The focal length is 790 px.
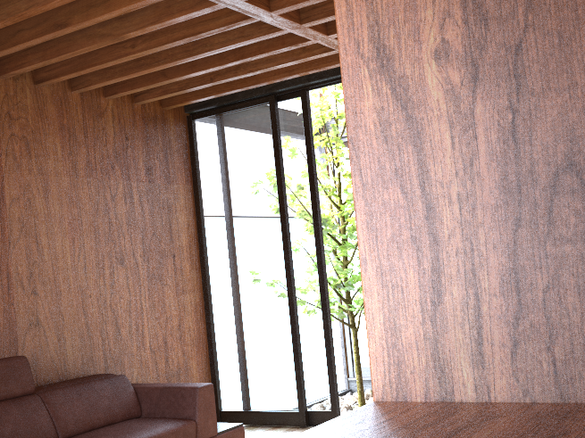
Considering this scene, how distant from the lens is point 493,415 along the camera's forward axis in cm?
70

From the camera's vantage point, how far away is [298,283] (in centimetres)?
540

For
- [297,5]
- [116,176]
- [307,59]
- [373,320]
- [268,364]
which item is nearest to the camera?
[373,320]

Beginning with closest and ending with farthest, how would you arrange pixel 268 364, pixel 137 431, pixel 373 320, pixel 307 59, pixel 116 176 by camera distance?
pixel 373 320 < pixel 137 431 < pixel 307 59 < pixel 116 176 < pixel 268 364

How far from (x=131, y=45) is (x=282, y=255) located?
1.83m

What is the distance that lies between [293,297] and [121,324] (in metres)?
1.15

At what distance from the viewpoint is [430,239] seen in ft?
2.62

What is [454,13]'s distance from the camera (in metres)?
0.79

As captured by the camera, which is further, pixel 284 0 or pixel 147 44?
pixel 147 44

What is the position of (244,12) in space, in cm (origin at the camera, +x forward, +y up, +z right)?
(375, 97, -23)

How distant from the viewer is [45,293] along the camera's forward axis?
452 centimetres

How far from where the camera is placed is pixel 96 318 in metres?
4.83

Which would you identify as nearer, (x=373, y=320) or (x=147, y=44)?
(x=373, y=320)

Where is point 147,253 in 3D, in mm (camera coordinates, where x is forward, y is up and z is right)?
(5301, -234, -973)

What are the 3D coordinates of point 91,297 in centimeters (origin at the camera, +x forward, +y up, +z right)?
(482, -48, -123)

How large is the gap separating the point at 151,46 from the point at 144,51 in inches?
2.0

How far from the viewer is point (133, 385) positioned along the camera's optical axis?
4.65m

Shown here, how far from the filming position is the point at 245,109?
18.3ft

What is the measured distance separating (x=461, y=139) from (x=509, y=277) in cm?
14

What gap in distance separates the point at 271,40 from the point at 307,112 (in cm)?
96

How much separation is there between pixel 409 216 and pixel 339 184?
18.3ft

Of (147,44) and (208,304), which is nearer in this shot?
(147,44)

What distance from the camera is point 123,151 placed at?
5223 millimetres
